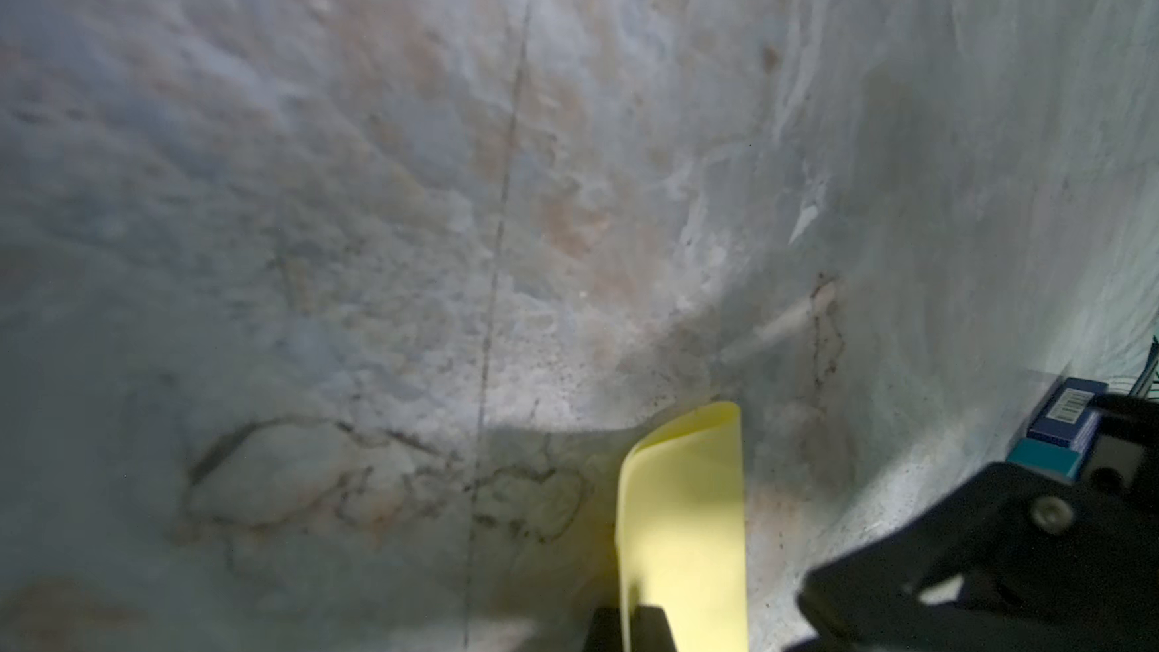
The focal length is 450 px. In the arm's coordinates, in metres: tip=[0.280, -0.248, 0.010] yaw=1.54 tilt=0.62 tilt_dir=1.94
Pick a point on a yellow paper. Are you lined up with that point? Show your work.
Yellow paper: at (688, 523)
Where the gripper would land if it went straight down: (616, 614)
Offset right in the image ≈ 0.019 m
Offset up in the image ≈ 0.016 m
Image right, in the arm's axes = (cos(yaw), sin(yaw)) = (cos(1.54), sin(1.54)) = (0.031, 1.000)
Image up, in the arm's axes = (-sin(yaw), cos(yaw)) = (-1.000, 0.031)
Move = offset right × image right + offset up × image up = 0.019 × (0.031, 1.000) + 0.016 × (-1.000, 0.031) = (-0.015, 0.019) m
New position = tip + move = (0.280, -0.248) + (-0.015, 0.019) = (0.265, -0.229) m
Distance to move = √((-0.015)² + 0.019²) = 0.024 m
Lined up (within 0.02 m)? 0.024 ≥ 0.02, so no
